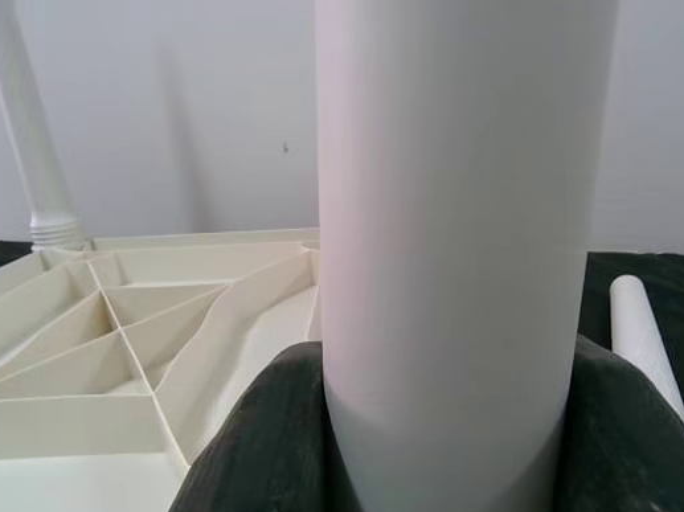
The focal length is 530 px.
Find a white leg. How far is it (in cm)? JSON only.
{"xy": [461, 106], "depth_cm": 5.7}
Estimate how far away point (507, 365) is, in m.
0.06
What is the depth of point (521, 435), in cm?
6.7
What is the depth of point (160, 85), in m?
0.58
